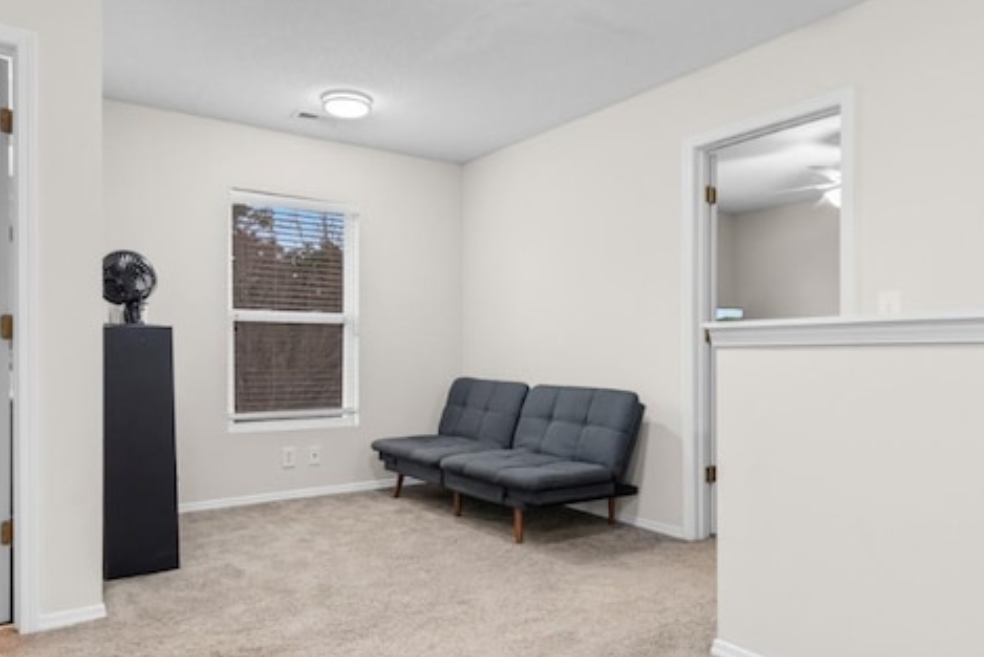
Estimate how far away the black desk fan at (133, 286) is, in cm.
329.7
